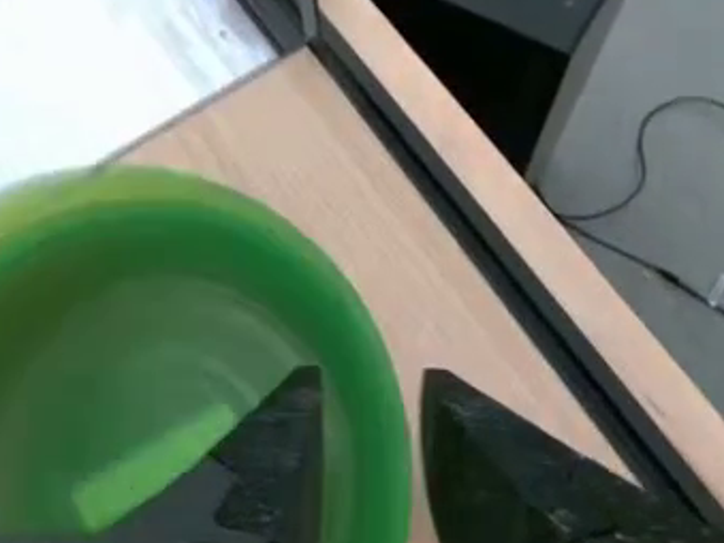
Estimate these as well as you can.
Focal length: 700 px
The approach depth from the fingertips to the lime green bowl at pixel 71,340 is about 5.2 cm.
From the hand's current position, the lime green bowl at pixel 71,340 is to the left.
